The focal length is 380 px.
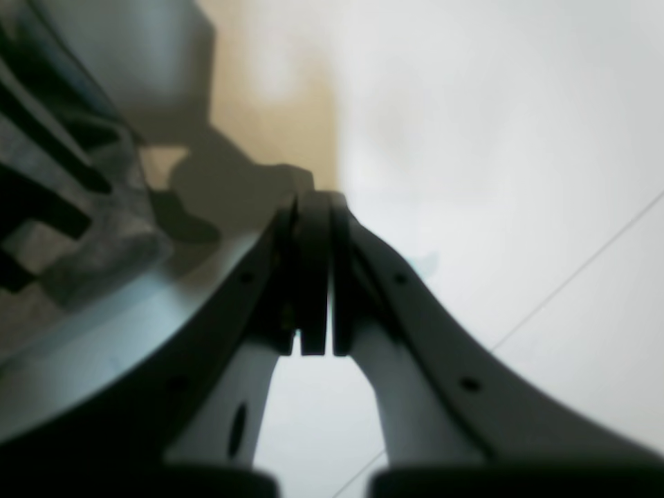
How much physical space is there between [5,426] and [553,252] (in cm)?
22.3

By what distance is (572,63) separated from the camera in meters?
0.12

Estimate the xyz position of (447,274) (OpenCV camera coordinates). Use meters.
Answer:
(0.045, 0.010, 0.149)

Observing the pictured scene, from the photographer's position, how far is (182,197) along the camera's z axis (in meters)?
0.11

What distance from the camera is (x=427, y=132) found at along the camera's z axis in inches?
4.72

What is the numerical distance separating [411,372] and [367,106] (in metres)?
0.08

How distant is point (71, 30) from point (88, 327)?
9.0 cm

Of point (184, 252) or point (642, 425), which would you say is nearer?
point (184, 252)

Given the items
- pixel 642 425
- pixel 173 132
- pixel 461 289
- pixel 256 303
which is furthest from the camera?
pixel 642 425

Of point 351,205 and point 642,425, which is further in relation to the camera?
point 642,425

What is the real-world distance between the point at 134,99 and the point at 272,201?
47 mm

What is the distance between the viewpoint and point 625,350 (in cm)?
20.2

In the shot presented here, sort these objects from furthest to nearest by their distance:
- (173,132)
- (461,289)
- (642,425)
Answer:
(642,425) → (461,289) → (173,132)

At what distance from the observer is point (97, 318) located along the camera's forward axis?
126 mm

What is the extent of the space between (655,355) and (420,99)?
0.21 metres

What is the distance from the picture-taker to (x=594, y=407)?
0.22 meters

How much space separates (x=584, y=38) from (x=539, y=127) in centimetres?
2.8

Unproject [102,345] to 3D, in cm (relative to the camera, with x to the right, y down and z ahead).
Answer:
(-8.1, 3.4, 13.0)

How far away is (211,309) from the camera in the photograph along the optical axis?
0.07 m

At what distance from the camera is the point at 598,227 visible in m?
0.16

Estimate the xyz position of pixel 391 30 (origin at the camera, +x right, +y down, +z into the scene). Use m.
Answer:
(0.016, -0.060, 0.104)

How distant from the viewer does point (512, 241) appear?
149 mm

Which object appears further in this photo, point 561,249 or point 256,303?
point 561,249
